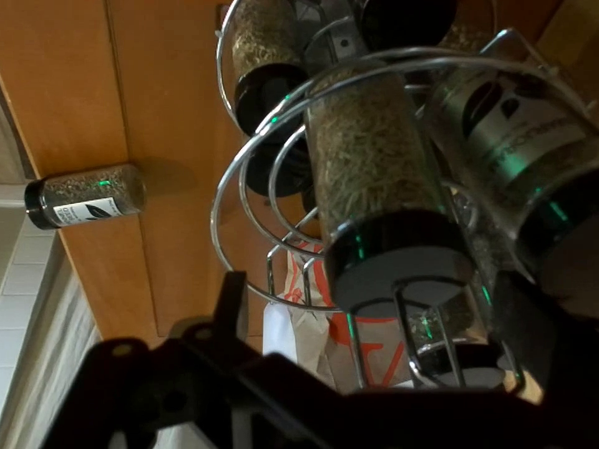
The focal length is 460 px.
the upright jar @ (371, 156) camera distance (inches) = 5.9
the point at (524, 363) or the point at (54, 302) farther away = point at (54, 302)
the point at (383, 86) → the upright jar @ (371, 156) length (inches) = 1.4
the point at (63, 357) depth value (inches) = 45.7
more distant: the point at (379, 254) or the point at (383, 86) = point at (383, 86)
the point at (96, 315) distance to camera (inches) = 24.8
camera depth of the point at (22, 49) (inches) = 12.4
